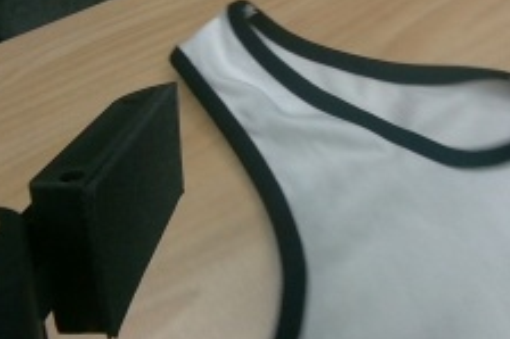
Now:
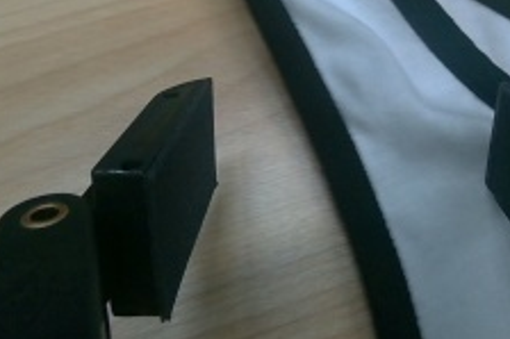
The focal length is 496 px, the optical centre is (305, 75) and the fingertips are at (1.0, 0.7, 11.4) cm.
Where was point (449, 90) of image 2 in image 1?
[300, 107]
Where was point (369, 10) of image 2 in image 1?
[255, 77]
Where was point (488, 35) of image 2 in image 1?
[322, 77]
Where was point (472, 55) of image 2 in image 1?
[311, 88]
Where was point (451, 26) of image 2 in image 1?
[298, 76]
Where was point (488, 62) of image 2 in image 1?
[320, 90]
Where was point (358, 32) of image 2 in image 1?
[249, 89]
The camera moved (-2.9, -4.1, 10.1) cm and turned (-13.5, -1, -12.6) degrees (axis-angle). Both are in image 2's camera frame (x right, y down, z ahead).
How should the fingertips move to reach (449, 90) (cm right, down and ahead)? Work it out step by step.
In image 1: (300, 107)
Lens distortion: small
With the camera's turn undone = (300, 107) rotated by (13.5, 1, 12.6) degrees = (315, -11)
Shift in x = 315 - 449 = -134 px
Pixels from centre = 315 - 305 = 10 px
Depth = (focal length * move right - pixels from centre * move ahead) / shift = (496 * (-2.9) - 10 * 10.1) / (-134) = (-1438.4 - 101) / (-134) = -1539.4 / (-134) = 11.5 cm
Right of the camera = (x - centre x) * depth / focal length = (449 - 305) * 11.5 / 496 = 3.3 cm
Down from the camera = (y - centre y) * depth / focal length = (90 - 75) * 11.5 / 496 = 0.3 cm
From the fingertips = (right, down, depth) - fingertips = (3.3, 0.3, 11.5) - (1.0, 0.7, 11.4) = (2.3, -0.4, 0.1) cm
Between the fingers? maybe
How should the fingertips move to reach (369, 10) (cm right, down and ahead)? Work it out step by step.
In image 1: (255, 77)
Lens distortion: small
With the camera's turn undone = (255, 77) rotated by (13.5, 1, 12.6) degrees = (276, -51)
Shift in x = 276 - 369 = -93 px
Pixels from centre = 276 - 305 = -29 px
Depth = (focal length * move right - pixels from centre * move ahead) / shift = (496 * (-2.9) - (-29) * 10.1) / (-93) = (-1438.4 - (-292.9)) / (-93) = -1145.5 / (-93) = 12.3 cm
Right of the camera = (x - centre x) * depth / focal length = (369 - 305) * 12.3 / 496 = 1.6 cm
Down from the camera = (y - centre y) * depth / focal length = (10 - 75) * 12.3 / 496 = -1.6 cm
From the fingertips = (right, down, depth) - fingertips = (1.6, -1.6, 12.3) - (1.0, 0.7, 11.4) = (0.6, -2.3, 0.9) cm
Between the fingers? no
